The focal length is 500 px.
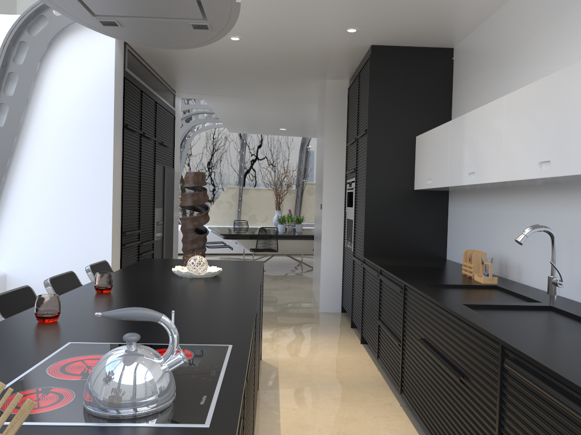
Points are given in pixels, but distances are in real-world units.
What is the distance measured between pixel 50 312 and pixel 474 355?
1.79m

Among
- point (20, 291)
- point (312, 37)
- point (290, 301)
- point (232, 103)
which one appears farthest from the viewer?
point (232, 103)

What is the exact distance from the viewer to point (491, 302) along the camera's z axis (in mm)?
2693

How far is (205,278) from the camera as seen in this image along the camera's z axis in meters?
3.25

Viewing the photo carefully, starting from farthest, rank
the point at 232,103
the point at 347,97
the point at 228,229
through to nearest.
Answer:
the point at 228,229 → the point at 232,103 → the point at 347,97

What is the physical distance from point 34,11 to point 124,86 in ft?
3.21

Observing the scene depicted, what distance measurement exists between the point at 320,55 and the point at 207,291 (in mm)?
3310

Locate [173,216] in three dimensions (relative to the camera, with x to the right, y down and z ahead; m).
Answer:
(-1.69, -0.02, 7.30)

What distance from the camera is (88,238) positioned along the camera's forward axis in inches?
185

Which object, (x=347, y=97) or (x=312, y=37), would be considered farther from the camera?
(x=347, y=97)

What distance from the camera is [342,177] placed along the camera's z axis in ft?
20.6

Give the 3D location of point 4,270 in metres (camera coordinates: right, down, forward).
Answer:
(-2.68, 0.50, 4.72)

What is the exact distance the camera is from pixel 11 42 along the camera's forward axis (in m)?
4.54

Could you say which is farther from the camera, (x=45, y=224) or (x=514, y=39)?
(x=45, y=224)

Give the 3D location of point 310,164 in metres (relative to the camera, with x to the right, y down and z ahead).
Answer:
(0.53, -1.39, 13.19)

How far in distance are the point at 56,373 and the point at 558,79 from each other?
2.46 m

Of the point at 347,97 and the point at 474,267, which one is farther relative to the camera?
the point at 347,97

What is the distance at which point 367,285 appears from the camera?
4.68 meters

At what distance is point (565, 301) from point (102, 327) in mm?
2385

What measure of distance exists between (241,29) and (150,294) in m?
2.82

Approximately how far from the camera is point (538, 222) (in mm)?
3233

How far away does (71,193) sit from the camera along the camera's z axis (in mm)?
4699

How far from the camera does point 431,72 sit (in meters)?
4.85
